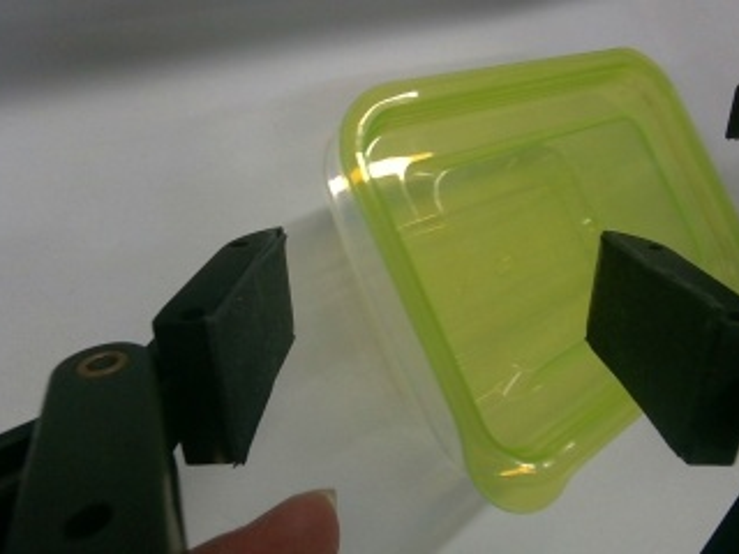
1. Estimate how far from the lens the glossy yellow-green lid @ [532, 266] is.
20.1 cm
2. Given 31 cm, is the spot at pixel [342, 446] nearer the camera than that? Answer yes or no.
yes
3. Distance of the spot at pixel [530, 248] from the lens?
20.2 cm
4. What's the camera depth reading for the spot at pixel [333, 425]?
15.4 cm
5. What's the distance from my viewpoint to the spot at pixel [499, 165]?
20.5 cm
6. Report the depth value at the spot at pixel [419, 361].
17.1 cm
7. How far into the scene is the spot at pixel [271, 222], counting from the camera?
16.3 cm
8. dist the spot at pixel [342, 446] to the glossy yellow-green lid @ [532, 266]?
10.5 cm
